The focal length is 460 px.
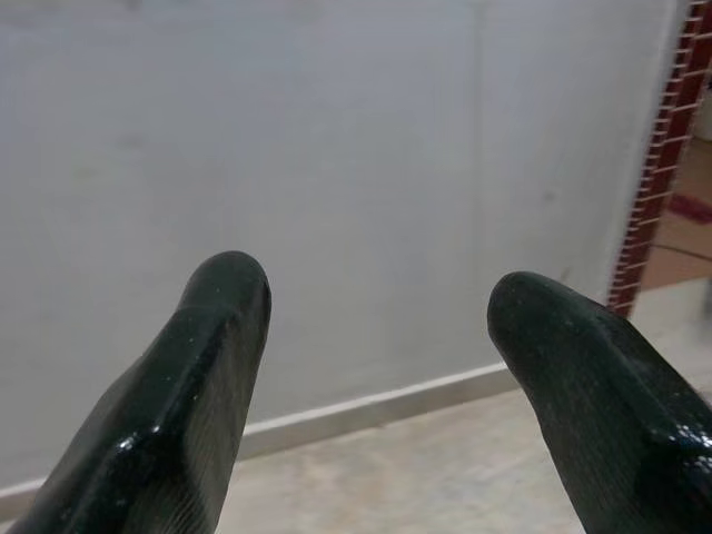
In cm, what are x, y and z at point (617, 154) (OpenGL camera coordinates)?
(44.3, 19.2, -77.6)

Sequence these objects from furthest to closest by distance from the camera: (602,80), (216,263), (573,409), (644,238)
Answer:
(644,238) > (602,80) > (216,263) > (573,409)

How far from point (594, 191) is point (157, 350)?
0.867 m

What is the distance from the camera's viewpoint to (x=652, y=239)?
84.6 centimetres

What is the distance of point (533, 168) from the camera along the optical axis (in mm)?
750

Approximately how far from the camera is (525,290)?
0.314 ft

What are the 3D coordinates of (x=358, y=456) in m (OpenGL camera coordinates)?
(-0.004, -0.370, -0.876)

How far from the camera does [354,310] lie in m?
0.783

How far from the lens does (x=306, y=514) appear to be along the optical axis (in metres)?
0.790

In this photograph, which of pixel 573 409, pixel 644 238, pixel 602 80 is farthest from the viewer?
pixel 644 238

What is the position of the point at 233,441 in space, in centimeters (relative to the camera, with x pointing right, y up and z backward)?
(-2.1, -2.9, -7.6)

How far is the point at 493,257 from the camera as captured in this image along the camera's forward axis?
808 millimetres

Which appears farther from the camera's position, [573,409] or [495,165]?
[495,165]

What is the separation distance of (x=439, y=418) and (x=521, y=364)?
908 mm

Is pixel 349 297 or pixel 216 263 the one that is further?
pixel 349 297

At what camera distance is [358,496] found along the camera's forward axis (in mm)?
811

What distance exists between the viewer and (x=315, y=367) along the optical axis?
2.705 feet

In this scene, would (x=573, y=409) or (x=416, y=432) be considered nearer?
(x=573, y=409)

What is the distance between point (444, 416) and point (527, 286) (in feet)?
2.987

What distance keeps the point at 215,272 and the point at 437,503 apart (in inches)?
32.93

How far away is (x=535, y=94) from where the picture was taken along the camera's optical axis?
0.703 metres

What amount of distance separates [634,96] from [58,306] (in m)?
0.985

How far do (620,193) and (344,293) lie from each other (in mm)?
527
